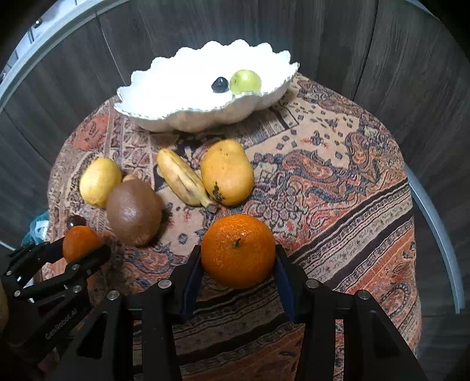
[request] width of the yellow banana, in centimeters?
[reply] Around 2.9cm across.
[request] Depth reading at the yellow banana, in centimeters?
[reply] Estimated at 16.8cm.
